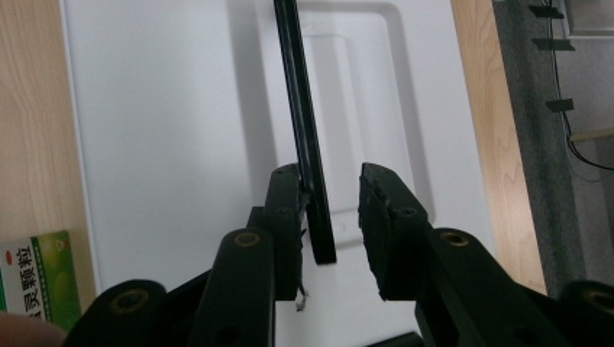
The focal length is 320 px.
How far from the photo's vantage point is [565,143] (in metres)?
1.219

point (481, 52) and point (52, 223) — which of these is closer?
point (52, 223)

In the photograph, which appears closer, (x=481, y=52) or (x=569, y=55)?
(x=481, y=52)

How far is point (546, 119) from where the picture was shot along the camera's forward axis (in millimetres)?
1204

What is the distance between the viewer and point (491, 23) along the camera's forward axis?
357 millimetres

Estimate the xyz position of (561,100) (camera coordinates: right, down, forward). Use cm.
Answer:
(100.6, -28.7, 123.2)

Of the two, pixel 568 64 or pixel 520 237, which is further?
pixel 568 64

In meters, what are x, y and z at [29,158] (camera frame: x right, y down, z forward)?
(-0.203, -0.011, 0.229)

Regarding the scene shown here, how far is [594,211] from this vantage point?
1229mm

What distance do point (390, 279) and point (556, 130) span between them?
1.494 m

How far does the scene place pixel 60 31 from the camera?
240 millimetres

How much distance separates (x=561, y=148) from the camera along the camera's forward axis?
3.971 ft

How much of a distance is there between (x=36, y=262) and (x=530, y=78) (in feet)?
4.909

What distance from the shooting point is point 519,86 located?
1179 mm

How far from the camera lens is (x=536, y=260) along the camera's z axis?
345 millimetres

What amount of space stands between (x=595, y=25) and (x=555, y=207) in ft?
2.635

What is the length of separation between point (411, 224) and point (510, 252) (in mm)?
337
